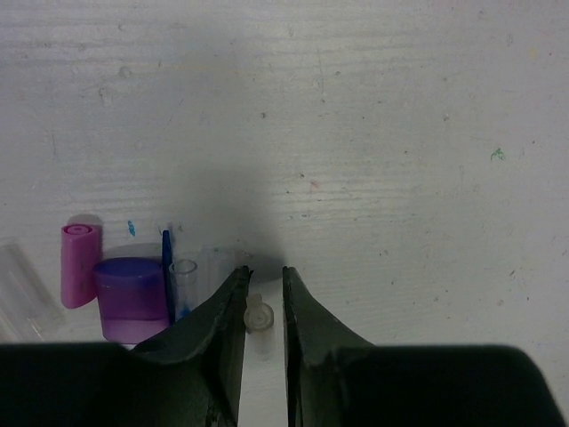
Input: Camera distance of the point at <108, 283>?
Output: It's 12.8 centimeters away.
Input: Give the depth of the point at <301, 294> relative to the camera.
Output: Its depth is about 10.9 centimeters.
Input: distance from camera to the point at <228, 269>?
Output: Close to 14.9 centimeters.
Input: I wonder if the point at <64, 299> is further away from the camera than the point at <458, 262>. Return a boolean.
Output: false
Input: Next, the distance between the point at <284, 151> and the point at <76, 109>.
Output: Around 7.3 centimeters.
